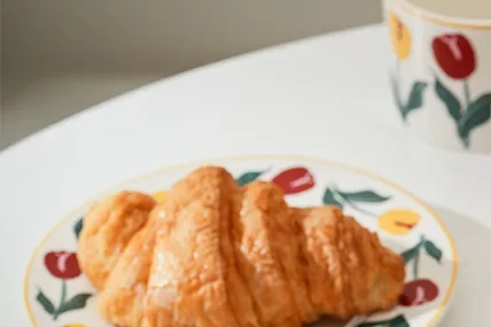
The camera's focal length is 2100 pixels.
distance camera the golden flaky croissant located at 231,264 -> Roughly 80.8 cm from the viewpoint.
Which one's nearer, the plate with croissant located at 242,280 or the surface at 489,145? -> The plate with croissant located at 242,280, I think.
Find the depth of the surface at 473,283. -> 87.3 cm, roughly.
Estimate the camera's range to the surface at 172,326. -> 80.3 cm, roughly.
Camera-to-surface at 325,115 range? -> The depth is 100.5 cm.
